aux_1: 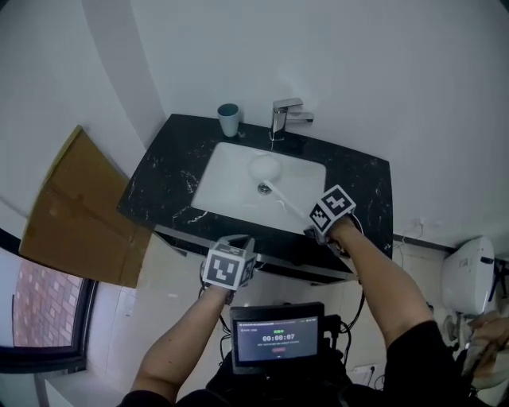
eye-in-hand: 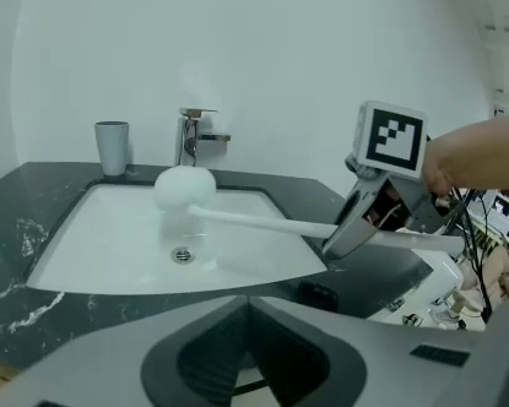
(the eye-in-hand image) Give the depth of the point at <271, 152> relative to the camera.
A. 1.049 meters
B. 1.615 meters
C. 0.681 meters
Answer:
C
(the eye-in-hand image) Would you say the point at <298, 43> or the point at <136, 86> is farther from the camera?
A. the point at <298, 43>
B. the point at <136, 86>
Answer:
A
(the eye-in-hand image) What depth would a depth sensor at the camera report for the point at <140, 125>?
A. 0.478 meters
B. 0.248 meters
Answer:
A
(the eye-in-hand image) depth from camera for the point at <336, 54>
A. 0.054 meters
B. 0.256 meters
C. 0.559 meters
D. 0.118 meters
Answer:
C
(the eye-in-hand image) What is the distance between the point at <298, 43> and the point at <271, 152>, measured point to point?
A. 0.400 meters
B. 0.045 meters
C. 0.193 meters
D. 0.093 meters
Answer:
A
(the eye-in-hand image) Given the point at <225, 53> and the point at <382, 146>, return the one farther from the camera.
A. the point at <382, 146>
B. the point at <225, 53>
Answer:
B
